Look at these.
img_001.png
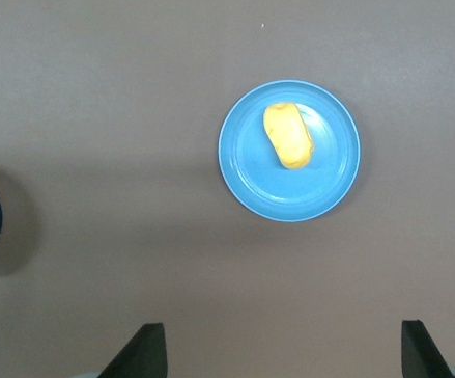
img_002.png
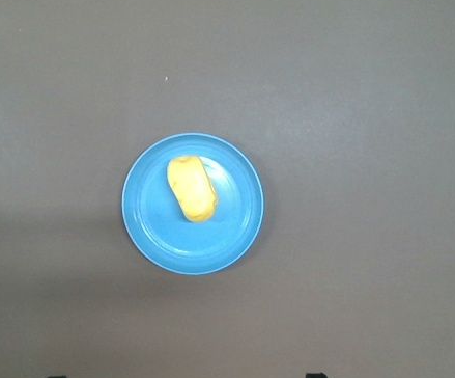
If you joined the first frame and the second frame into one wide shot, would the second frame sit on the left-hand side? no
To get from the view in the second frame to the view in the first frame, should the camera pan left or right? left
